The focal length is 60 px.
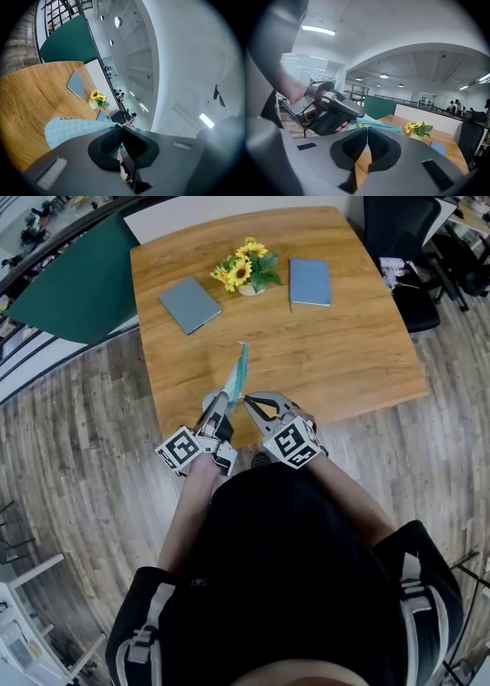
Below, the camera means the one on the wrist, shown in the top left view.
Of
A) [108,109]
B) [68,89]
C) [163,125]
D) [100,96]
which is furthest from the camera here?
[163,125]

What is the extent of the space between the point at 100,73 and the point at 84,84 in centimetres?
37.7

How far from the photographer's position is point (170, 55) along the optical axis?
0.968m

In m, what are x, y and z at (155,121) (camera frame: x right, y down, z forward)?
(1.606, 1.187, 2.481)

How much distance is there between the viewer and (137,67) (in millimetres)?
3636

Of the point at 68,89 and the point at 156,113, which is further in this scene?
the point at 156,113

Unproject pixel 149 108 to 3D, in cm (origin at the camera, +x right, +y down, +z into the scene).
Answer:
(203.6, 84.2, 406.3)

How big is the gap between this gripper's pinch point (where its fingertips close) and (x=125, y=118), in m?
1.343

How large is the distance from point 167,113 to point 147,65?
2.782 meters

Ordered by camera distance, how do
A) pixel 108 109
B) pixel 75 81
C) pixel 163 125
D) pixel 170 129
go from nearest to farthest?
pixel 75 81 → pixel 108 109 → pixel 170 129 → pixel 163 125

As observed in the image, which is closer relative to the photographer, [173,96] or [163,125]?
[173,96]

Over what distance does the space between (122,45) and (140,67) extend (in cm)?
230.7

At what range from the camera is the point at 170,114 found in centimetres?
238.0

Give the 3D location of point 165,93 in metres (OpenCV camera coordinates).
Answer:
(1.422, -0.123, 1.623)

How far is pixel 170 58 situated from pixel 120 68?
4.749m

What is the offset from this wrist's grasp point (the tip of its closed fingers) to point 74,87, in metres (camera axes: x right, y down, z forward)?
(-0.345, -0.121, 0.229)

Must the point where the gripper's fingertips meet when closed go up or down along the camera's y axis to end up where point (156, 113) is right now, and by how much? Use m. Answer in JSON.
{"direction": "down", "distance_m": 0.597}

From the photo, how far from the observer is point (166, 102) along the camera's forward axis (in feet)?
6.257

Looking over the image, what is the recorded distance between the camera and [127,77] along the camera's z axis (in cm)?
562.6

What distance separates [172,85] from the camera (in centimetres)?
151.3

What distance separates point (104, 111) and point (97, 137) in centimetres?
79.0

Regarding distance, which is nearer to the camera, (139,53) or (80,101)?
(80,101)

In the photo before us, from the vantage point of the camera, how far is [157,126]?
9.969 ft

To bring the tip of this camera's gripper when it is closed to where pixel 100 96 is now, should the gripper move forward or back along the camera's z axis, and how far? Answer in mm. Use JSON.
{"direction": "forward", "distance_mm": 392}

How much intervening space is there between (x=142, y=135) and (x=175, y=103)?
294.9 centimetres

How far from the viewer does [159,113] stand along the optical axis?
85.94 inches

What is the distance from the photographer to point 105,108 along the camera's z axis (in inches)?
38.17
